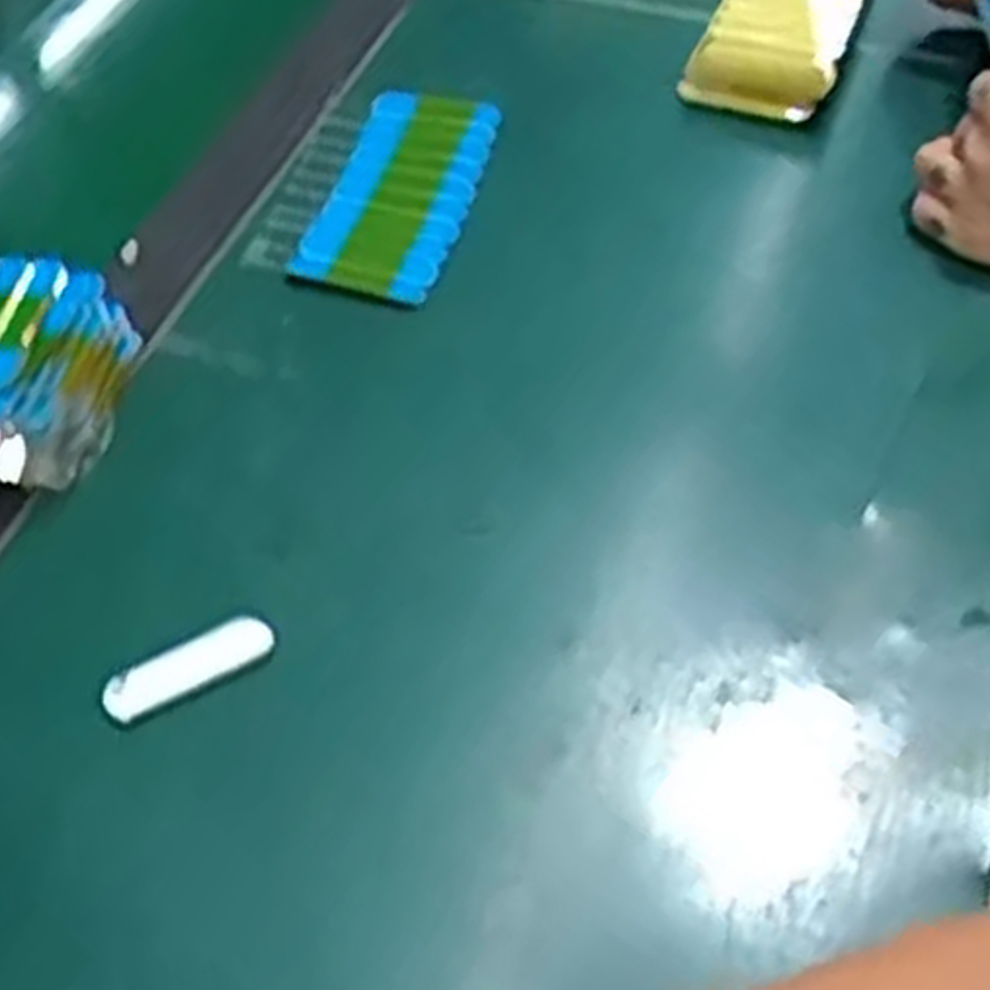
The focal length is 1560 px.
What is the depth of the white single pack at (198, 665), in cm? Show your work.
Edge pixels: (102, 709), (272, 628)
Physical size ≈ 6.4 cm
Size in the image = √((272 - 102)² + (709 - 628)²) = 188 px
Distance from the camera = focal length · physical size / size in the image = 1560 · 6.4 / 188 = 53.1 cm
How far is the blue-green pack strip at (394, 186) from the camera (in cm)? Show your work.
Edge pixels: (452, 97), (353, 293)
Physical size ≈ 10.4 cm
Size in the image = √((452 - 353)² + (293 - 97)²) = 220 px
Distance from the camera = focal length · physical size / size in the image = 1560 · 10.4 / 220 = 73.7 cm
